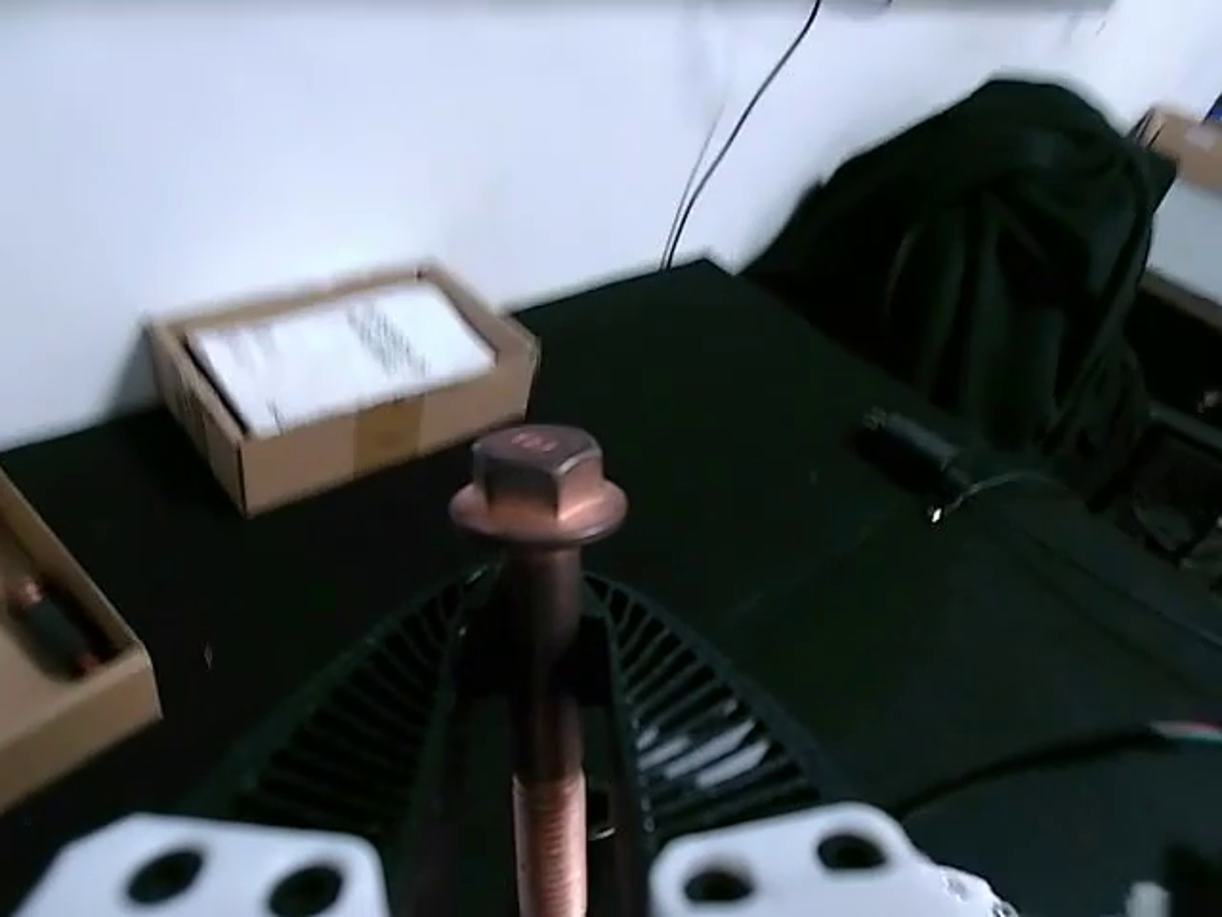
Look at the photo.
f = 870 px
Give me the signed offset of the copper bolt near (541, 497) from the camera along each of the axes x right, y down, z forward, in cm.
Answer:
(-0.7, 0.6, 10.8)
